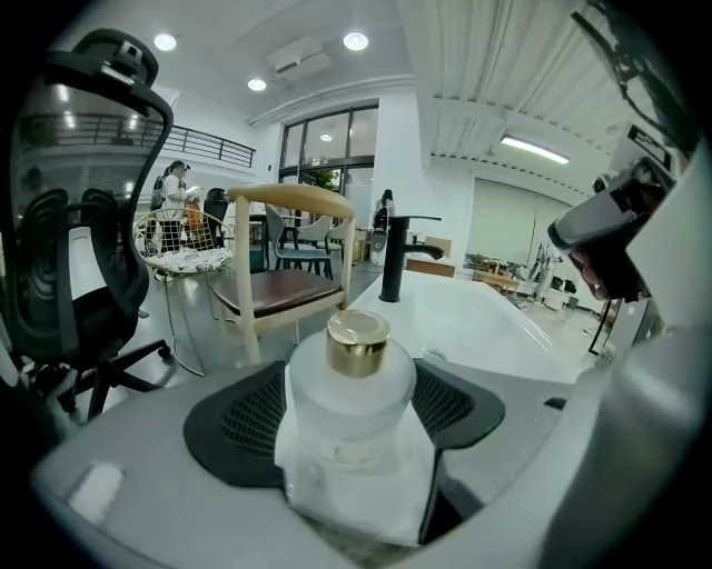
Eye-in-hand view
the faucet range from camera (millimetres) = 335
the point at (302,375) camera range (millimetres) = 64
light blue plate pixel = Light blue plate not found.
